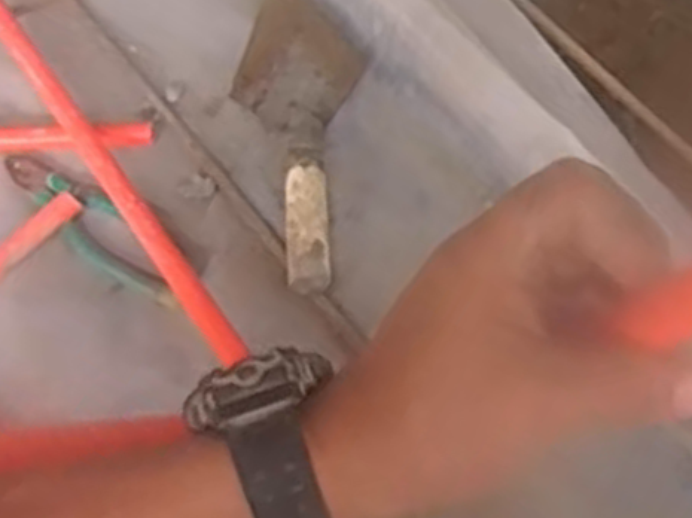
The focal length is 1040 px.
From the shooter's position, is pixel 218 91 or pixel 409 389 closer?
pixel 409 389

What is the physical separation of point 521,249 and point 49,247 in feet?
1.97

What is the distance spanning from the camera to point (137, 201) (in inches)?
32.38

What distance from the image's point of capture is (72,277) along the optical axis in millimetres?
849

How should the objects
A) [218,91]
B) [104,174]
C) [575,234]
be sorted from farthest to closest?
1. [218,91]
2. [104,174]
3. [575,234]

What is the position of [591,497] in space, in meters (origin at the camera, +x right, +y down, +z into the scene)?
(0.173, 0.167, 0.734)

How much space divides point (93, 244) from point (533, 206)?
586 mm

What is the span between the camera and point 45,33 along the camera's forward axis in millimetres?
963

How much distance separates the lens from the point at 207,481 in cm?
33.5

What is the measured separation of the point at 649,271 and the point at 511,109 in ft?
1.75

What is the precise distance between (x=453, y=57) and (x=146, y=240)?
30.1 cm

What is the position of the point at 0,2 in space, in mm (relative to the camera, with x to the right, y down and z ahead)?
(-322, -240, 979)

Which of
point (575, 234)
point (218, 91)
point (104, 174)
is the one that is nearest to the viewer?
point (575, 234)

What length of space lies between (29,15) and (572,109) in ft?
1.68

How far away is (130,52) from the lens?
959mm

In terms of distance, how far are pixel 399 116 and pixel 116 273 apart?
0.27 m

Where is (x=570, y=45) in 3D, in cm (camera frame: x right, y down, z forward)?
(20.4, -19.3, 93.3)

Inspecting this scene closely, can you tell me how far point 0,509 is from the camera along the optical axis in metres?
0.32

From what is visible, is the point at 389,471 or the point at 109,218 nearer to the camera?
the point at 389,471

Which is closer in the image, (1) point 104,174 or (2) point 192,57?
(1) point 104,174

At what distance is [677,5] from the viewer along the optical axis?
3.268 feet

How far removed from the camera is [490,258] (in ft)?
1.10

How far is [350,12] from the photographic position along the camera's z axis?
948 mm
